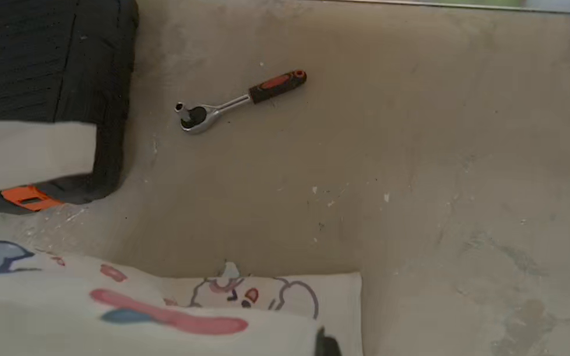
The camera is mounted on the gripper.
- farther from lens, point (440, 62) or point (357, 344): point (440, 62)
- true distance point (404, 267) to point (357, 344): 7.4cm
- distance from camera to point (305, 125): 42.4cm
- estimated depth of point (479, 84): 39.5cm
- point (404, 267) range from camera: 35.5cm
